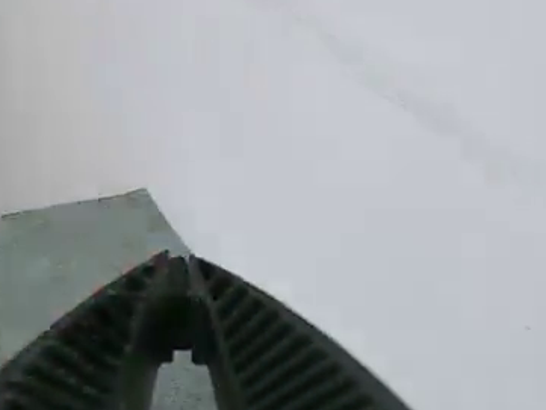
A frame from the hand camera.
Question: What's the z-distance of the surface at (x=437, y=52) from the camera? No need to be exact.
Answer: 32 centimetres

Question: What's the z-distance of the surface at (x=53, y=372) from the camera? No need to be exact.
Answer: 10 centimetres

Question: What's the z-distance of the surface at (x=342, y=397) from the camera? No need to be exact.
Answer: 10 centimetres

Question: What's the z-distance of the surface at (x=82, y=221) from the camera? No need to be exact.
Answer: 55 centimetres

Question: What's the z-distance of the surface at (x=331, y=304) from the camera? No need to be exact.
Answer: 40 centimetres

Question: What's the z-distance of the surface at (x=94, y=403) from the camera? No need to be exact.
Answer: 9 centimetres

